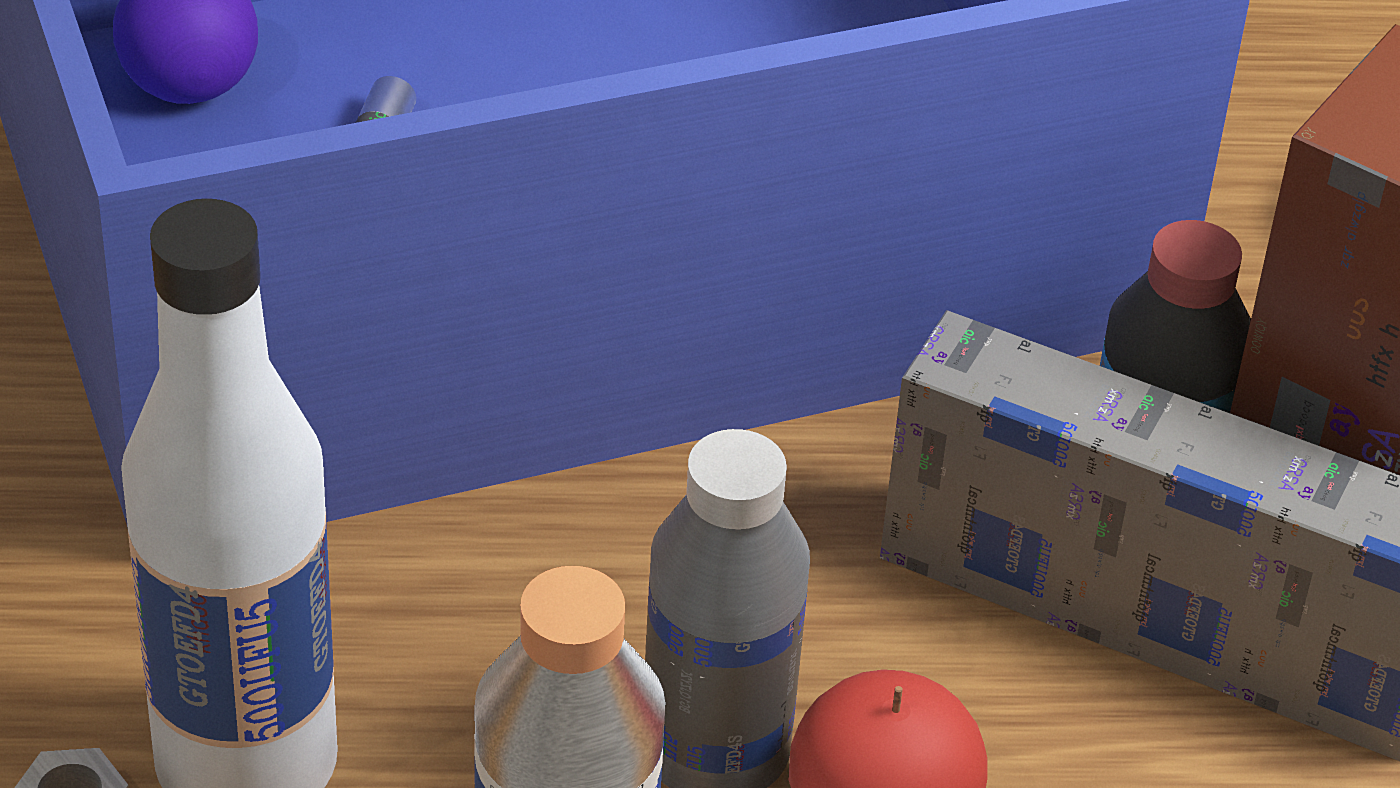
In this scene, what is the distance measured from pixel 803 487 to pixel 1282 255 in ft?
0.680

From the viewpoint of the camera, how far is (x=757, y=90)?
1.098 m

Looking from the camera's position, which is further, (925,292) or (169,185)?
(925,292)

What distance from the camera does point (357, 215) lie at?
1076 millimetres

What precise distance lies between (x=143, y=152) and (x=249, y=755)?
1.099 feet

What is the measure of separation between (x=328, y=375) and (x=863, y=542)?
0.200 metres

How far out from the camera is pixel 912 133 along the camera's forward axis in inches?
44.73

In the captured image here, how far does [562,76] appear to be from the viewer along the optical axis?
1.346 meters

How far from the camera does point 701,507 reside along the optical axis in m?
1.012

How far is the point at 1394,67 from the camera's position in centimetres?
107.0

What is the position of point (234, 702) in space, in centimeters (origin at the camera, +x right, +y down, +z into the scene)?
(-14.4, 9.6, 103.1)

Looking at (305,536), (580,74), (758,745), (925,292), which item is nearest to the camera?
(305,536)

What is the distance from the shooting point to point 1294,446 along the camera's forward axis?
42.97 inches

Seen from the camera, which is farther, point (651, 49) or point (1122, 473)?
point (651, 49)

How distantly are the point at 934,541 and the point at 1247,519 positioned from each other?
0.402 ft

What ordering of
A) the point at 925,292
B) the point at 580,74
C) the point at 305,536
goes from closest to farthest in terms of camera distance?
1. the point at 305,536
2. the point at 925,292
3. the point at 580,74

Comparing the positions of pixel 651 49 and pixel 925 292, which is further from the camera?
pixel 651 49

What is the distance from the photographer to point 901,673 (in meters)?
1.064

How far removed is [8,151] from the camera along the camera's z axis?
1303mm

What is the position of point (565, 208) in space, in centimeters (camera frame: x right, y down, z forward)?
(-4.5, -6.2, 110.5)

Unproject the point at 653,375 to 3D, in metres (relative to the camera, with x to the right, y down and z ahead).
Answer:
(-0.016, -0.007, 1.176)

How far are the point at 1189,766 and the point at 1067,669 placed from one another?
5.6 centimetres

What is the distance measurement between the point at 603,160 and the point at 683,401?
0.127 meters
